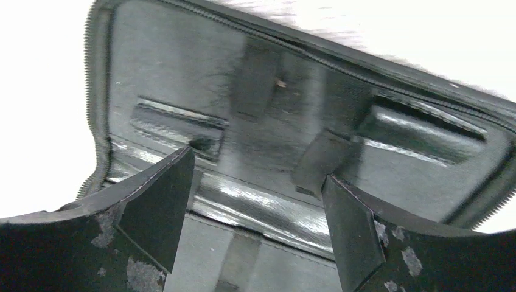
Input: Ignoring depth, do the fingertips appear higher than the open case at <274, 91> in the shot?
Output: No
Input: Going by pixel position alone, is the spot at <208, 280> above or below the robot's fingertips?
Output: Below
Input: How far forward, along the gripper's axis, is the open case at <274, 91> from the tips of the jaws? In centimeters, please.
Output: About 3.1 cm
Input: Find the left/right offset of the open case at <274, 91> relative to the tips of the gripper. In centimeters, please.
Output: Right by 1.1 cm
